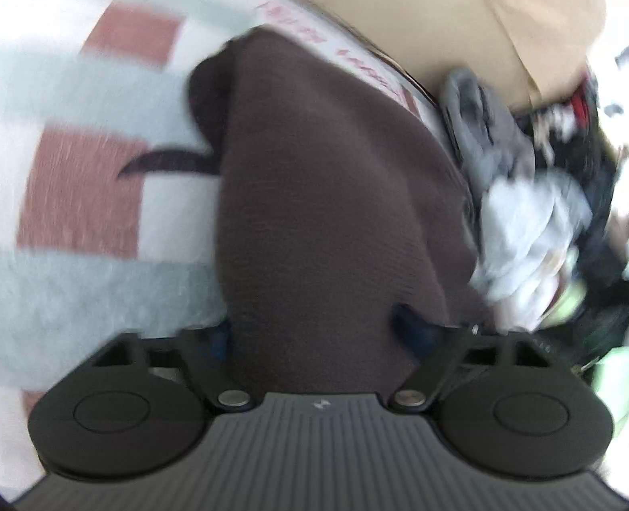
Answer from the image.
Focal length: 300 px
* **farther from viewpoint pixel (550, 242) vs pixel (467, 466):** Pixel (550, 242)
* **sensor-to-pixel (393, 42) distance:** 16.0 inches
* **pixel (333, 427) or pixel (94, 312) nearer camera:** Pixel (333, 427)
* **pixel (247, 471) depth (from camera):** 1.7 inches
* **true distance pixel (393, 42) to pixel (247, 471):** 22.2 inches
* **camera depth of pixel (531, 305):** 19.4 inches
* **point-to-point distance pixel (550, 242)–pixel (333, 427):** 24.3 inches
